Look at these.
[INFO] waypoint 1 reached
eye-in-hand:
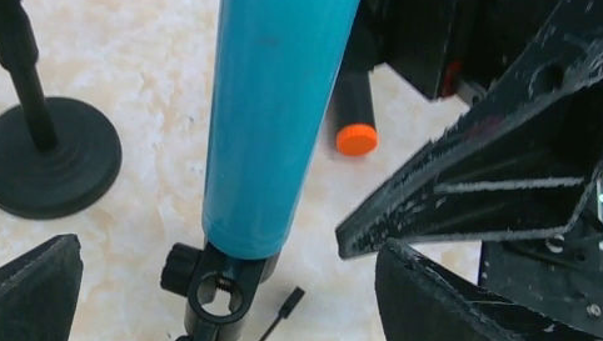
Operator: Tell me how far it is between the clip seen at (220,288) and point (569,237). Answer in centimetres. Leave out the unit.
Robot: 34.2
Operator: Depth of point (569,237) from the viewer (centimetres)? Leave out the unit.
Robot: 43.9
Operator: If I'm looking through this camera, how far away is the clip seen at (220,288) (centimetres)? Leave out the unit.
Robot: 18.3
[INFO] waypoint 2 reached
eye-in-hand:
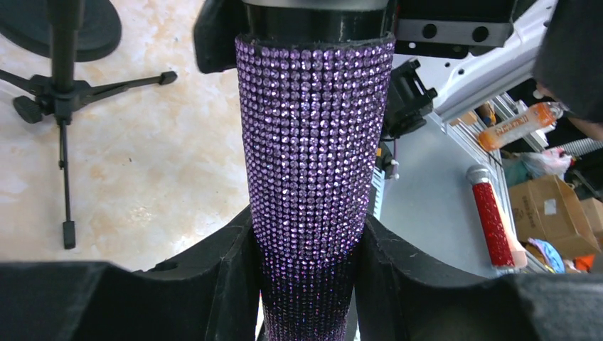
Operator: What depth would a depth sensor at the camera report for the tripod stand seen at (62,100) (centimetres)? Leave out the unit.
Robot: 24.5
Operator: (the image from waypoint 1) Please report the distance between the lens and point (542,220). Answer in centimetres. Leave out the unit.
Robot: 19.3
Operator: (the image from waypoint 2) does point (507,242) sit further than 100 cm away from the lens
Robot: No.
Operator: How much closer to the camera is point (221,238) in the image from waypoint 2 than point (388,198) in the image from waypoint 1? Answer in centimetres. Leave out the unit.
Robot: 7.9
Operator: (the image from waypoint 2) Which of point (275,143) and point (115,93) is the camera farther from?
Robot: point (115,93)
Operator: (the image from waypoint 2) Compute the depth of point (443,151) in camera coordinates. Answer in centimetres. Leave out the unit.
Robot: 72.5
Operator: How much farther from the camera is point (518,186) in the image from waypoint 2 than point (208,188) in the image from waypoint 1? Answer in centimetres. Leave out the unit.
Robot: 251.0
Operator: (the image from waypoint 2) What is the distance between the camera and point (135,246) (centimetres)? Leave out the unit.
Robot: 27.2
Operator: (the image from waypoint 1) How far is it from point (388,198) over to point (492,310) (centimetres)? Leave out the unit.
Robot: 7.9
